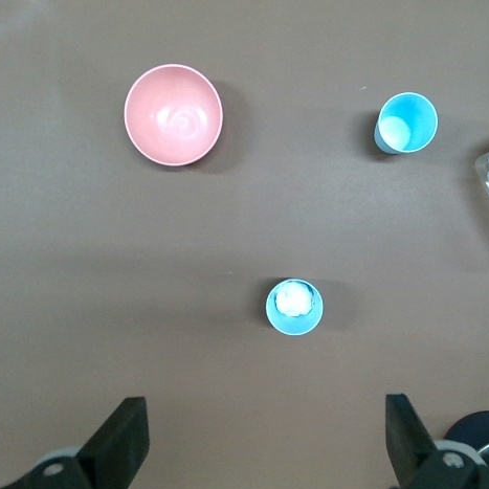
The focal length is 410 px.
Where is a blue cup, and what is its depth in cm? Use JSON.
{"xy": [407, 123], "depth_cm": 58.8}
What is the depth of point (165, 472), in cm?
65.6
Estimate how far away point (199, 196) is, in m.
0.609
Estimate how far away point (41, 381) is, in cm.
64.0
